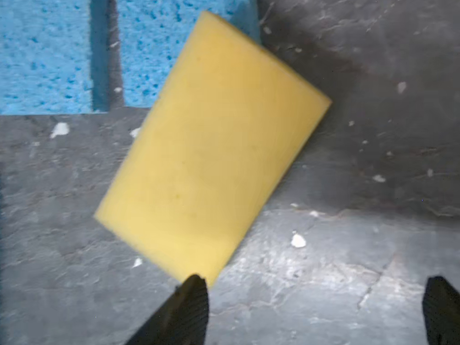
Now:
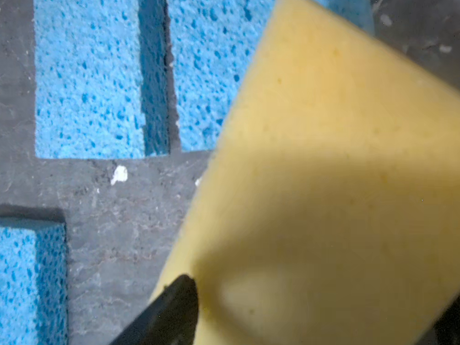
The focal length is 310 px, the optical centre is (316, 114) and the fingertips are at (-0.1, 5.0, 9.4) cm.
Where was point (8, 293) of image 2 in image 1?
out of view
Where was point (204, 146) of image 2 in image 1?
[143, 102]
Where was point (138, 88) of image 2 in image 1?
[87, 61]
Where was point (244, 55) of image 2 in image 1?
[175, 43]
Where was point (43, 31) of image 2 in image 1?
out of view
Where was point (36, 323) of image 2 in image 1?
out of view
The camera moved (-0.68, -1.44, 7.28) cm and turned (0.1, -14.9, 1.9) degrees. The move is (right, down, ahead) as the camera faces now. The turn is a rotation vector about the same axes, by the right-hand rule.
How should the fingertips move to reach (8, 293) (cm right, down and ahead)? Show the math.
In image 1: out of view, so can't triangulate
Depth by eye ~ 16.4 cm
Right of the camera ~ -16.3 cm
Down from the camera ~ 8.9 cm
From the fingertips = (right, down, depth) - fingertips = (-16.3, 8.9, 16.4) - (-0.1, 5.0, 9.4) = (-16.2, 3.9, 7.0) cm
Between the fingers? no
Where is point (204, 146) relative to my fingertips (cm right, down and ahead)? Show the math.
In image 1: (143, 102)
Lens distortion: small
With the camera's turn undone = (143, 102) rotated by (-0.1, 14.9, -1.9) degrees = (237, 108)
Parallax in y = 108 - 146 = -38 px
Pixels from centre = 108 - 114 = -6 px
Depth = (focal length * move down - pixels from centre * move ahead) / parallax = (310 * (-1.44) - (-6) * 7.28) / (-38) = (-446.4 - (-43.68)) / (-38) = -402.72 / (-38) = 10.6 cm
Right of the camera = (x - centre x) * depth / focal length = (204 - 316) * 10.6 / 310 = -3.8 cm
Down from the camera = (y - centre y) * depth / focal length = (146 - 114) * 10.6 / 310 = 1.1 cm
From the fingertips = (right, down, depth) - fingertips = (-3.8, 1.1, 10.6) - (-0.1, 5.0, 9.4) = (-3.7, -3.9, 1.2) cm
Between the fingers? no
